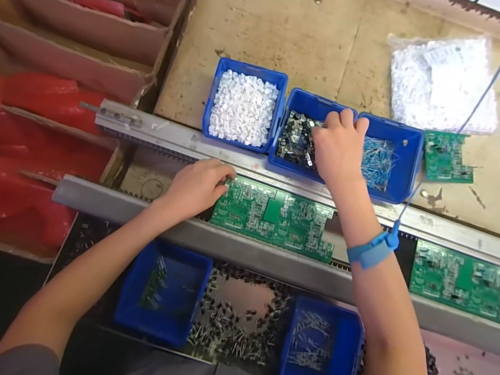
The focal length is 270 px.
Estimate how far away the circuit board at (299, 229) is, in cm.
47.6
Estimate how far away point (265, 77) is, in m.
0.43
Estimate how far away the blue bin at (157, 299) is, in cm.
44.9
